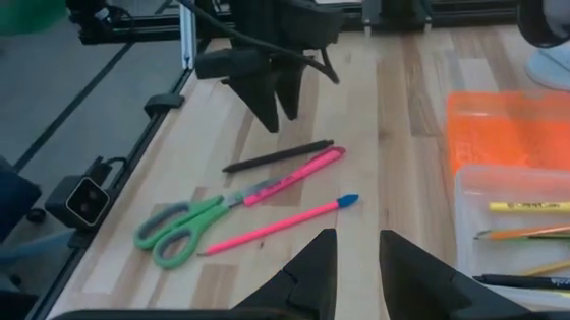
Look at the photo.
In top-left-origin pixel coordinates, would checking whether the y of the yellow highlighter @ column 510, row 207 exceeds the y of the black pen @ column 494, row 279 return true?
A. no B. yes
A. no
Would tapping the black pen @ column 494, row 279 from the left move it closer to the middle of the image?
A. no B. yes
A. no
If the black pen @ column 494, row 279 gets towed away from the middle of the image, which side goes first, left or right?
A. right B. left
A. right
